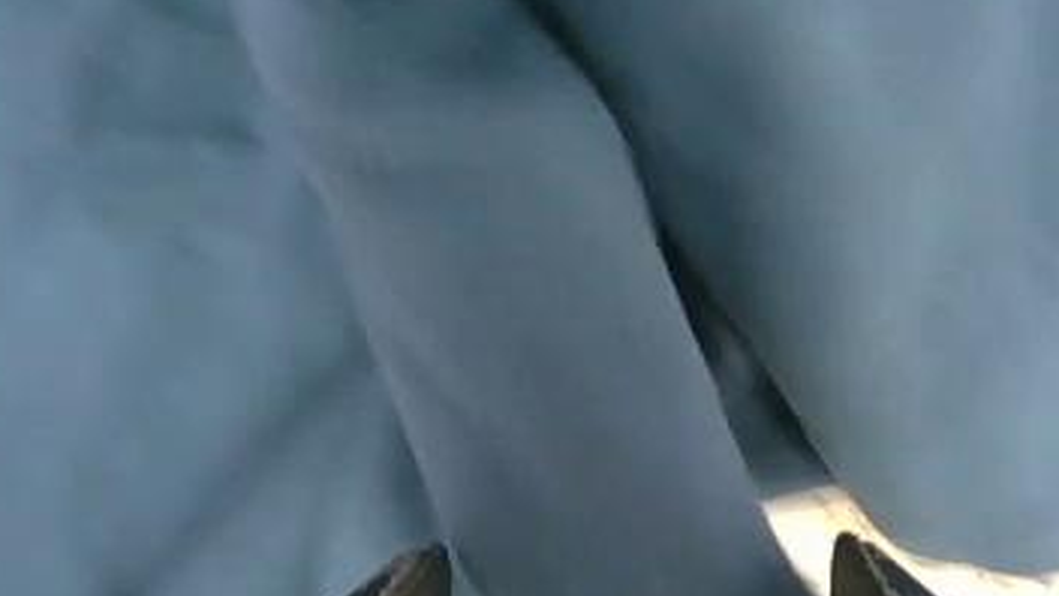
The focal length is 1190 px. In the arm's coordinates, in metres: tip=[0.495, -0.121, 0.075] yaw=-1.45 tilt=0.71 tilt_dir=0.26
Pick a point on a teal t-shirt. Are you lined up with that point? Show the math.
Teal t-shirt: pixel (573, 296)
Going straight down, the gripper lands at: (649, 535)
Offset right in the image: about -0.010 m
Offset up in the image: about 0.033 m
Image right, in the arm's axes = (cos(yaw), sin(yaw)) = (cos(-1.45), sin(-1.45)) = (0.121, -0.993)
Image up, in the arm's axes = (-sin(yaw), cos(yaw)) = (0.993, 0.121)
Move = offset right * image right + offset up * image up = -0.010 * (0.121, -0.993) + 0.033 * (0.993, 0.121) = (0.032, 0.014) m
Target = tip + move = (0.495, -0.121) + (0.032, 0.014) = (0.527, -0.107) m
Distance to move = sqrt(0.032^2 + 0.014^2) = 0.035 m
Lined up (within 0.02 m)? 0.035 >= 0.02, so no
